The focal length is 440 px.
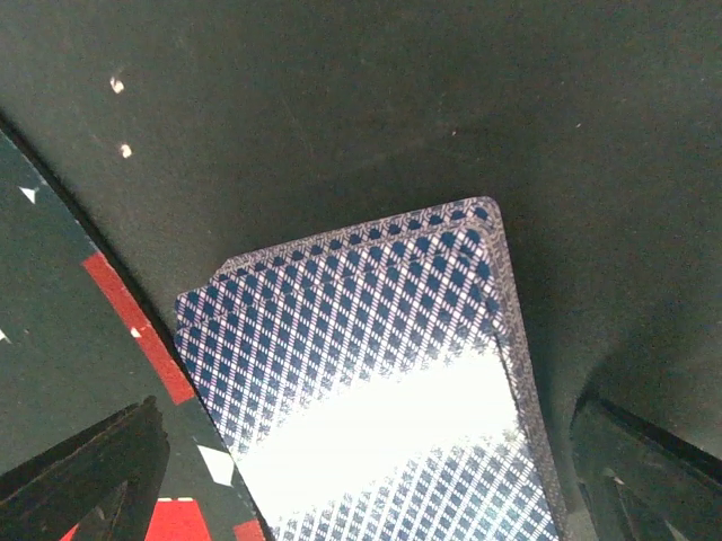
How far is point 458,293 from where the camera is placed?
2.87 inches

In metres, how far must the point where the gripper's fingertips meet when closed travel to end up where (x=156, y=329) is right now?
0.06

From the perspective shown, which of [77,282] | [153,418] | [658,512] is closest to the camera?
[658,512]

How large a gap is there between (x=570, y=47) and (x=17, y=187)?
0.12 meters

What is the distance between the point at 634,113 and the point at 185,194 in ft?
0.29

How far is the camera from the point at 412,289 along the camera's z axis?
2.95 inches

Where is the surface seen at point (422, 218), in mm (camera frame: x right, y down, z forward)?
(12, -10, 80)

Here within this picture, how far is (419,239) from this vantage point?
7.3 cm

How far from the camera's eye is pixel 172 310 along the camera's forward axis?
111mm

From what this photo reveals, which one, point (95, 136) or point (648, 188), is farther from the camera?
point (95, 136)

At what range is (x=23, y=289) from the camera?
0.389 feet

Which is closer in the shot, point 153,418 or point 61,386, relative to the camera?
point 153,418

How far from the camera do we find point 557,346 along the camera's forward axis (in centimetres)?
9.1

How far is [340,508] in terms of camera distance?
9.2 cm

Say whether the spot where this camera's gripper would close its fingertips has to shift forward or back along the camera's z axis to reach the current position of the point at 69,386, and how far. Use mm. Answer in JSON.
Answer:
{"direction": "forward", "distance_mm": 31}

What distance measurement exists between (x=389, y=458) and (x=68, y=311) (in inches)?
3.66

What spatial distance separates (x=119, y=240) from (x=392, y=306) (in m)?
0.07

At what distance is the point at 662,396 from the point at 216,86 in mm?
111

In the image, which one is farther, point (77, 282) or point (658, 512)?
point (77, 282)

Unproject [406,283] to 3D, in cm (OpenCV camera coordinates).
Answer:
(0.9, 0.2, 7.5)

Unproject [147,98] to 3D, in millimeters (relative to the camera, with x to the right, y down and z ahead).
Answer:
(-45, -37, 93)

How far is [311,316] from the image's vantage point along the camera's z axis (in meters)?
0.08

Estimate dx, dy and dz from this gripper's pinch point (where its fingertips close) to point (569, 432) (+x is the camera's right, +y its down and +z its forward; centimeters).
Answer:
(4.4, 0.2, 0.2)

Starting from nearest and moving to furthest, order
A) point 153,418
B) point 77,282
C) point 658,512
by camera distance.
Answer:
point 658,512
point 153,418
point 77,282

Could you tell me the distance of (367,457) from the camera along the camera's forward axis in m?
0.09

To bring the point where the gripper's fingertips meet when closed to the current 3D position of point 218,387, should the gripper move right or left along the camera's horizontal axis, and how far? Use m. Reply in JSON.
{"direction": "left", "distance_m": 0.031}

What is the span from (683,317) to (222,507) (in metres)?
0.13
